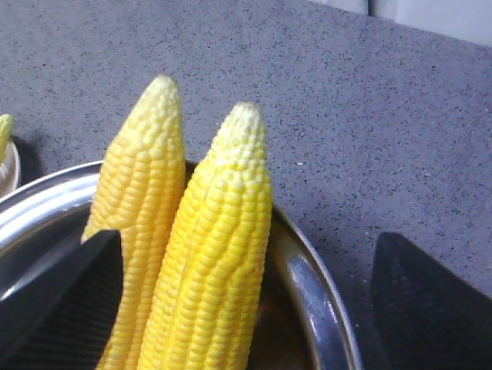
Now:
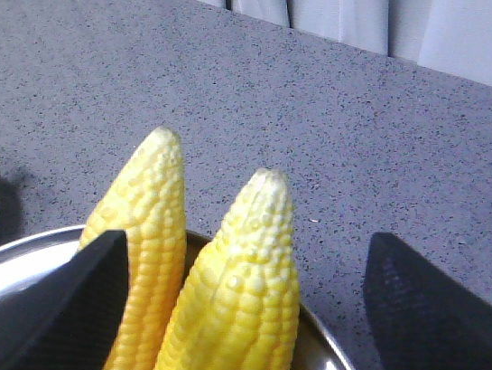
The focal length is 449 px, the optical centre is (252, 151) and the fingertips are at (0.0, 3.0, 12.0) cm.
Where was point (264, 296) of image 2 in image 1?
[243, 193]
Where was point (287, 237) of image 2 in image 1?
[261, 152]
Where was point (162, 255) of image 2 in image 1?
[166, 173]
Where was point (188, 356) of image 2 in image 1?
[188, 240]
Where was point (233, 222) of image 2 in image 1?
[219, 142]
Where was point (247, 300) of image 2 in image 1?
[230, 196]
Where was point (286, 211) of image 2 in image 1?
[260, 132]
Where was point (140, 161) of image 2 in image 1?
[147, 101]
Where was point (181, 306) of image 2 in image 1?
[183, 206]
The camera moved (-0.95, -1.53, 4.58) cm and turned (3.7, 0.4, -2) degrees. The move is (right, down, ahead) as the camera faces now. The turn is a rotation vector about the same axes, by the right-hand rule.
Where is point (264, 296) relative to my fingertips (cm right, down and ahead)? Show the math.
Same point in image 1: (243, 193)
Lens distortion: small
With the camera's turn undone = (243, 193) rotated by (-3.7, -0.4, 2) degrees = (238, 222)
Shift in y = 222 − 296 = -74 px
Pixels from centre = 222 − 151 = 71 px
Depth = (focal length × move down − pixels from centre × move ahead) / shift = (449 × (-1.53) − 71 × 4.58) / (-74) = (-686.97 − 325.18) / (-74) = -1012.15 / (-74) = 13.7 cm
Right of the camera = (x − centre x) × depth / focal length = (264 − 252) × 13.7 / 449 = 0.4 cm
Down from the camera = (y − centre y) × depth / focal length = (296 − 151) × 13.7 / 449 = 4.4 cm
Offset = (right, down, depth) − fingertips = (0.4, 4.4, 13.7) − (0.0, 3.0, 12.0) = (0.4, 1.4, 1.7) cm
Between the fingers? no
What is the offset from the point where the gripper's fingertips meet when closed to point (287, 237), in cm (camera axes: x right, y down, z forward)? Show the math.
Same point in image 1: (261, 152)
Lens distortion: small
With the camera's turn undone = (261, 152) rotated by (-3.7, -0.4, 2) degrees = (257, 181)
Shift in y = 181 − 237 = -56 px
Pixels from centre = 181 − 151 = 30 px
Depth = (focal length × move down − pixels from centre × move ahead) / shift = (449 × (-1.53) − 30 × 4.58) / (-56) = (-686.97 − 137.4) / (-56) = -824.37 / (-56) = 14.7 cm
Right of the camera = (x − centre x) × depth / focal length = (287 − 252) × 14.7 / 449 = 1.1 cm
Down from the camera = (y − centre y) × depth / focal length = (237 − 151) × 14.7 / 449 = 2.8 cm
Offset = (right, down, depth) − fingertips = (1.1, 2.8, 14.7) − (0.0, 3.0, 12.0) = (1.1, -0.2, 2.7) cm
Between the fingers? no
